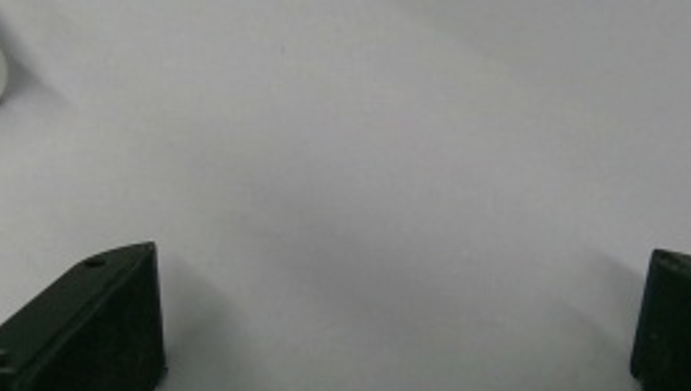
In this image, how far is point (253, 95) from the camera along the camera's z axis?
0.427 feet

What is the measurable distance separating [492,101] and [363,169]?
35 millimetres

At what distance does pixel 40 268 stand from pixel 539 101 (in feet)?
0.36

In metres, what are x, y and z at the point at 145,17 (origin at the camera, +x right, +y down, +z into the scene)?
(-0.049, -0.044, 0.143)

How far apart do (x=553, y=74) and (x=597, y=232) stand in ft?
0.14

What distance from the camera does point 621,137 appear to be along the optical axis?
0.413ft

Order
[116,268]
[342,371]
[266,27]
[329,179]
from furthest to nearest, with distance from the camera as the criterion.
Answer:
[266,27] > [329,179] > [342,371] > [116,268]

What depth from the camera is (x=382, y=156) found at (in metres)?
0.12

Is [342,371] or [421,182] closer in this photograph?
[342,371]

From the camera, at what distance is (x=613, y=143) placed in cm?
12.5

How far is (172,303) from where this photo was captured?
103mm

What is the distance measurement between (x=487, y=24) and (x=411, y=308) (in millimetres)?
78

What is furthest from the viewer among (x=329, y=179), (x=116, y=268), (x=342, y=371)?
(x=329, y=179)

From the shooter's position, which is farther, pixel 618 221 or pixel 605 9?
pixel 605 9

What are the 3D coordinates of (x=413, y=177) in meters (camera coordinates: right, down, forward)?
(0.014, -0.004, 0.119)

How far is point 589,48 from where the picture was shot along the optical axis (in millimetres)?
140

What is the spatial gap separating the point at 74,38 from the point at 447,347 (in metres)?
0.11

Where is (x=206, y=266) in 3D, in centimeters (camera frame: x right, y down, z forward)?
(-2.6, 1.3, 10.7)

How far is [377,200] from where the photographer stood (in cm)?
11.6

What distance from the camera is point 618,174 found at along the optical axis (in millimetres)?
121

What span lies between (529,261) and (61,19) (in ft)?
0.41

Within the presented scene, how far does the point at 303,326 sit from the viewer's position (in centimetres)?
10.1

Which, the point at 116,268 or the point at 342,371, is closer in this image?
the point at 116,268
